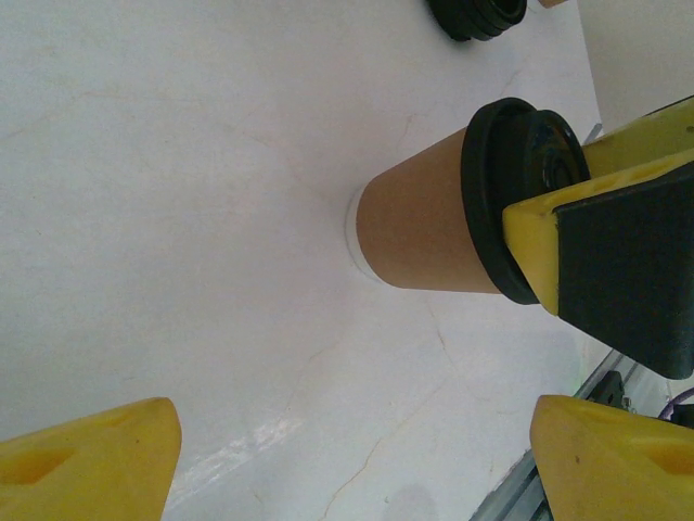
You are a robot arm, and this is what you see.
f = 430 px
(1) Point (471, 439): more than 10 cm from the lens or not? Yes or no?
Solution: Yes.
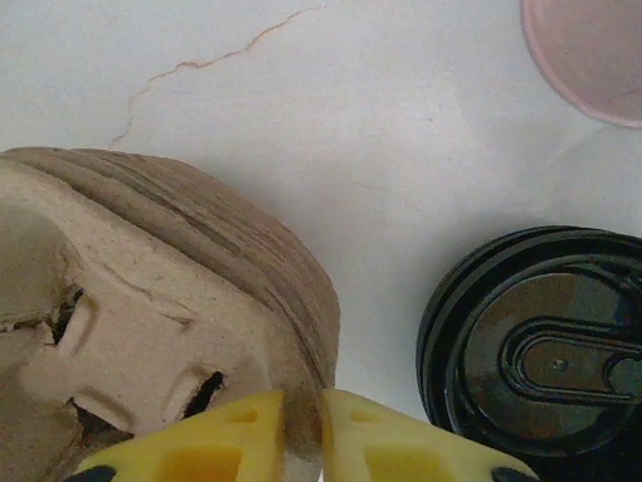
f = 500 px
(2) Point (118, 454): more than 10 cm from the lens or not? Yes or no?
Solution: No.
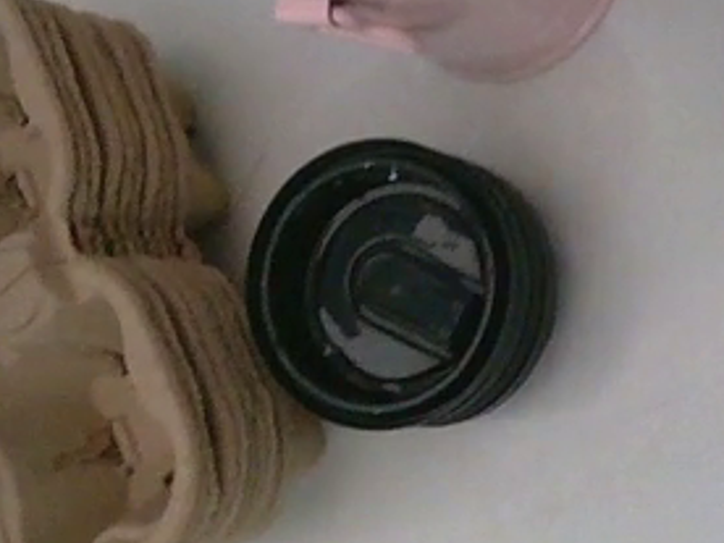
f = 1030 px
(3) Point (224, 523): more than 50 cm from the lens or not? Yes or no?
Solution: No.
